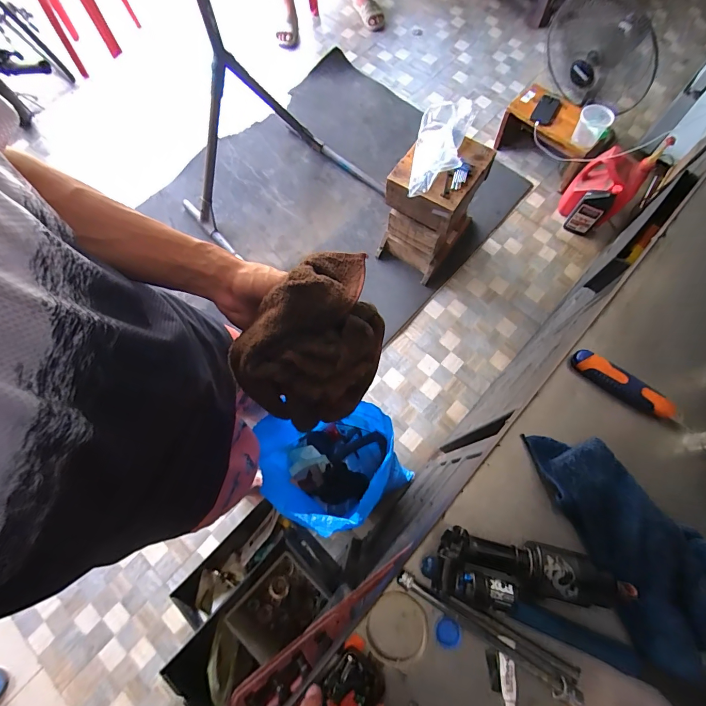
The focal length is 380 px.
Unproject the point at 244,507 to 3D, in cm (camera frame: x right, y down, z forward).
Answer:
(-39.2, 55.6, 136.7)

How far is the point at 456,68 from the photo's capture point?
79.95 inches

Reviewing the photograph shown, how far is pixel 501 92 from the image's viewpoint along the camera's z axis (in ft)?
6.79

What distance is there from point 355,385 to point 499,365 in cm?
120.0

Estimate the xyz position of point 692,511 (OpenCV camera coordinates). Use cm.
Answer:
(48.5, 22.7, 54.2)

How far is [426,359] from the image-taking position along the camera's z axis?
1526mm

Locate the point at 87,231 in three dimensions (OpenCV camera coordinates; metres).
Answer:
(-0.267, -0.122, 0.382)

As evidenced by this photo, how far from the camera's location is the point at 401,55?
6.769ft

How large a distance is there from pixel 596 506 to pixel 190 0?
283.9 cm

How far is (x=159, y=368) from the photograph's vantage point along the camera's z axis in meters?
0.36

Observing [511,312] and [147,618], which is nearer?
[147,618]

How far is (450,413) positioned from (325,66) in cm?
204.8

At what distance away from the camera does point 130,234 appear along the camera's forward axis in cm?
39.4

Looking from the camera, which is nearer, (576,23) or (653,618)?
(653,618)

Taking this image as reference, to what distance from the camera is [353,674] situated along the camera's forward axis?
0.43 metres

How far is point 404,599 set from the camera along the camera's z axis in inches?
18.84

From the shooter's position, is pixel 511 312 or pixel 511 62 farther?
pixel 511 62

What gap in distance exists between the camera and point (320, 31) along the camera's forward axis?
213.6 centimetres

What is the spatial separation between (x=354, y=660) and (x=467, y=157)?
55.47 inches

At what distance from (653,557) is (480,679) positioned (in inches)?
9.85

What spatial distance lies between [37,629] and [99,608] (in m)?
0.20

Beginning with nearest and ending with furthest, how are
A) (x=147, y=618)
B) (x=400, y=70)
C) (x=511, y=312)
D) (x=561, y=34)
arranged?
(x=147, y=618), (x=511, y=312), (x=561, y=34), (x=400, y=70)

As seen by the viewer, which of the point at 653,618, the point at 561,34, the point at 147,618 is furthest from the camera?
the point at 561,34
